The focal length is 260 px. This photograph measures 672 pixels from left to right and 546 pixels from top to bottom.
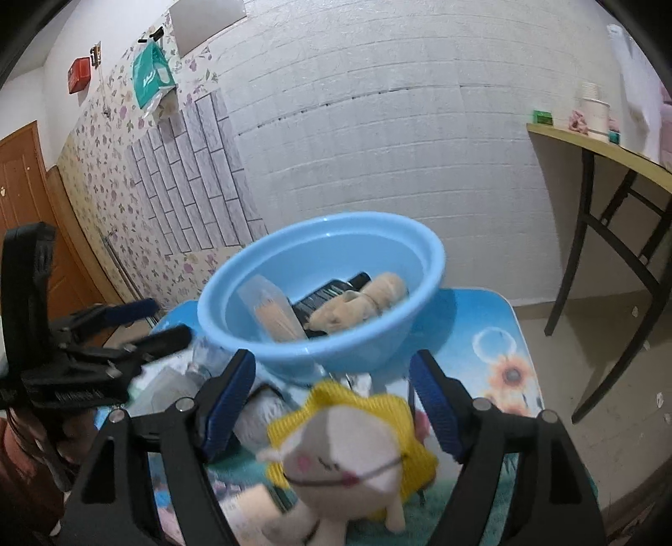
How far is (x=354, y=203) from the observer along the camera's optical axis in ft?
2.476

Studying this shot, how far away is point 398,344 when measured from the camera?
0.756ft

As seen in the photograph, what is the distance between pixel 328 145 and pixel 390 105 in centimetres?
21.3

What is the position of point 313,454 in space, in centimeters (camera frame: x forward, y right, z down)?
(12.5, -1.1, 9.8)

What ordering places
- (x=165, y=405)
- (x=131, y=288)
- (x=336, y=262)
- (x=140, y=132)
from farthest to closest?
(x=131, y=288) > (x=140, y=132) > (x=336, y=262) > (x=165, y=405)

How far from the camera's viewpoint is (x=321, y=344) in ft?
0.506

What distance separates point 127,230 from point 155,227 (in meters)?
0.295

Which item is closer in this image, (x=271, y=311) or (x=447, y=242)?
(x=271, y=311)

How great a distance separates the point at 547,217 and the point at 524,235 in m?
0.108

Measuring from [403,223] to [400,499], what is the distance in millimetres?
271

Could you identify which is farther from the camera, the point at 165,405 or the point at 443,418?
the point at 165,405

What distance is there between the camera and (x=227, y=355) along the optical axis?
0.302 m

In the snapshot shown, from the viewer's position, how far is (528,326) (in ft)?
2.600

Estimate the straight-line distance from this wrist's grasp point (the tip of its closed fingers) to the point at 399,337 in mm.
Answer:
109

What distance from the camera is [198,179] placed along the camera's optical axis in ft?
2.674

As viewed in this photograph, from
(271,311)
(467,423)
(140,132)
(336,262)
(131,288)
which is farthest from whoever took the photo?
(131,288)

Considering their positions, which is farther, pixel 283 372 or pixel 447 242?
pixel 447 242

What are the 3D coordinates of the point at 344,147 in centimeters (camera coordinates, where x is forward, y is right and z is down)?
(65.6, 3.4, -38.4)

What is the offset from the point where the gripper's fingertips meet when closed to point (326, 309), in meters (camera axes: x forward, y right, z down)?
(0.129, -0.007, -0.010)

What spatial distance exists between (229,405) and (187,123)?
3.209ft

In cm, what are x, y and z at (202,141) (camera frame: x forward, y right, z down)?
(71.9, -45.6, -49.6)

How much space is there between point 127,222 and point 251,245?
1.251 meters

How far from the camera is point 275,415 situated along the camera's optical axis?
0.188 metres

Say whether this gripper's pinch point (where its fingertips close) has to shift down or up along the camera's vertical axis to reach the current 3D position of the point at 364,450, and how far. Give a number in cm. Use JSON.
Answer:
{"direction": "down", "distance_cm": 5.7}

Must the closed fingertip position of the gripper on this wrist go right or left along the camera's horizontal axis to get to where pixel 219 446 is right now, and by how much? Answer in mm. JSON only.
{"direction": "left", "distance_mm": 38}

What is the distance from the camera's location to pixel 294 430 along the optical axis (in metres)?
0.153

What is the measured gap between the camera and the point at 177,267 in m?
1.138
